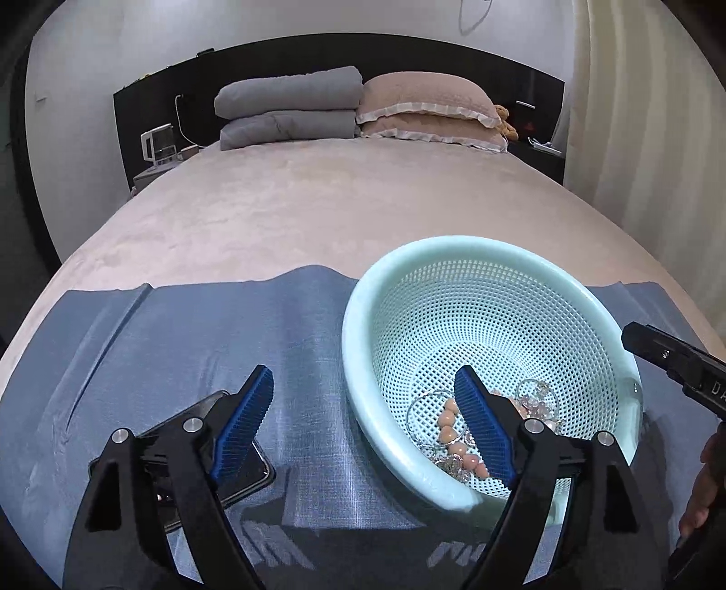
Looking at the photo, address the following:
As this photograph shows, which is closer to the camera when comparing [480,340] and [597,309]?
[597,309]

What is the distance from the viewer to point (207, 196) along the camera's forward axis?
51.1 cm

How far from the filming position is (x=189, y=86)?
40.92 inches

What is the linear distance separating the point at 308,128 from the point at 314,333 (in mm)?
1034

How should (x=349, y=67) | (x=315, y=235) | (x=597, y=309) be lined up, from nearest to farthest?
(x=597, y=309) < (x=315, y=235) < (x=349, y=67)

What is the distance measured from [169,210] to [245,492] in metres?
0.57

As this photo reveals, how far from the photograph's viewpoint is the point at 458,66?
106.6 centimetres

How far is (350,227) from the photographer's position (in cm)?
37.8

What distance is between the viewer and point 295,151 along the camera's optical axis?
804mm

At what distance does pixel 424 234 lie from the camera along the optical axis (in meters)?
0.37

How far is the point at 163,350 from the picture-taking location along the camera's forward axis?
20.7 cm

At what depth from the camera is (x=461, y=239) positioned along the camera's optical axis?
0.21m

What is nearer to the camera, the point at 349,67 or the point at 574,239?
the point at 574,239

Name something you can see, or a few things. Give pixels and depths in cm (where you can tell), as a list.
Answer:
- pink-beige bed [290, 213]: 41.3 cm
- mint-green perforated basket [490, 318]: 22.8 cm
- jewelry [460, 436]: 16.1 cm
- dark phone [236, 481]

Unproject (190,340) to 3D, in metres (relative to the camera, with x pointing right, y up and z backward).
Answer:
(-0.157, -0.041, -0.217)

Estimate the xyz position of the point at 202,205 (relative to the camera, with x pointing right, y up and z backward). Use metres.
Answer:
(-0.320, 0.180, -0.471)

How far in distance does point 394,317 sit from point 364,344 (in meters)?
0.07

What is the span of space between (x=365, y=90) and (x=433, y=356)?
1239mm
